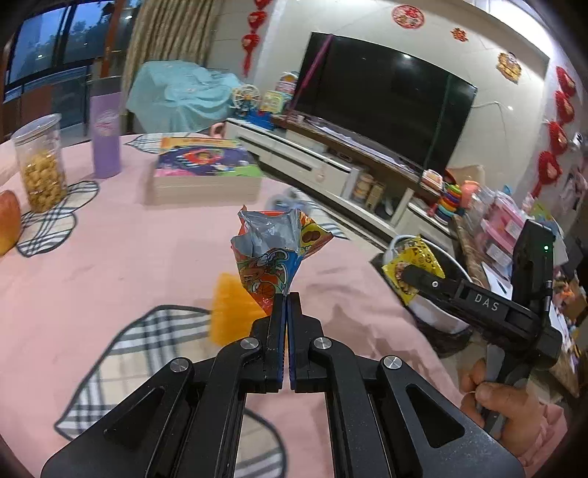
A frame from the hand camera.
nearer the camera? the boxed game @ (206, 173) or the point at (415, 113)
boxed game @ (206, 173)

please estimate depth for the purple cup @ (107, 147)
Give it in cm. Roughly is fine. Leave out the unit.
29

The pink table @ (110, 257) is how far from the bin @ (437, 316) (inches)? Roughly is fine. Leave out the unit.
16

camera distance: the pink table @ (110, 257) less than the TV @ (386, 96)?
yes

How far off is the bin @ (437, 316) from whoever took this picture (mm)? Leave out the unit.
234

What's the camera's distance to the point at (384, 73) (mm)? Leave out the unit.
1031

